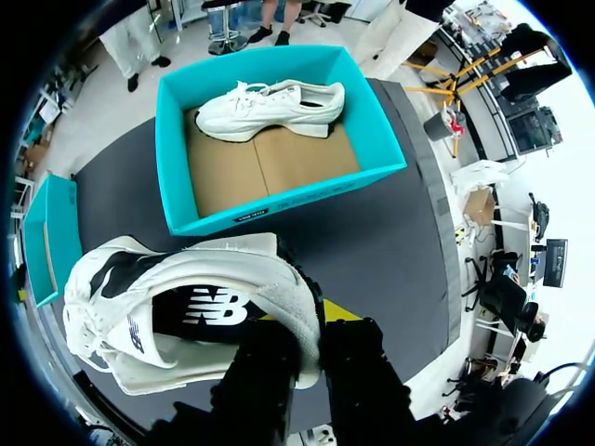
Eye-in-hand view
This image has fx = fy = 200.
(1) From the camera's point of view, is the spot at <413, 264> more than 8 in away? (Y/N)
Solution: Y
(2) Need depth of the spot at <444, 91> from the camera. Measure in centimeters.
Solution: 115.4 cm
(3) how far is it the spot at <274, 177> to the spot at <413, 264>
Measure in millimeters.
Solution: 399 mm
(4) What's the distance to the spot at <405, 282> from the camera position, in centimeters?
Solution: 45.0 cm
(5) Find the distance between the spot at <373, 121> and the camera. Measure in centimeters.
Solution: 31.7 cm
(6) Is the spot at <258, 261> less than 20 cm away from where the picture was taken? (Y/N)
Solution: Y
